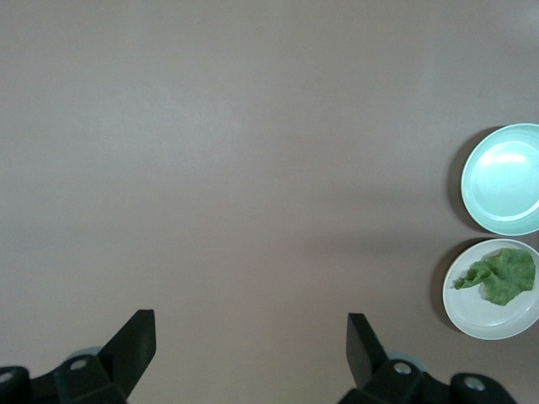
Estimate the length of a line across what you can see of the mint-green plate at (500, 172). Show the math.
Actual size ≈ 18.7 cm
Edge pixels: (499, 129), (499, 233)
Apparent size = 233 - 129 = 104 px
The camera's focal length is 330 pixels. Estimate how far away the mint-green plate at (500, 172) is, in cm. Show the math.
Depth = focal length · actual size / apparent size = 330 · 18.7 / 104 = 59.3 cm
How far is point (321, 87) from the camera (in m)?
0.578
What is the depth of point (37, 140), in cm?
60.2
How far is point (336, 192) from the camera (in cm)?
60.6
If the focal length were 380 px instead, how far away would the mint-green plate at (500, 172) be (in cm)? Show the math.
Depth = focal length · actual size / apparent size = 380 · 18.7 / 104 = 68.3 cm
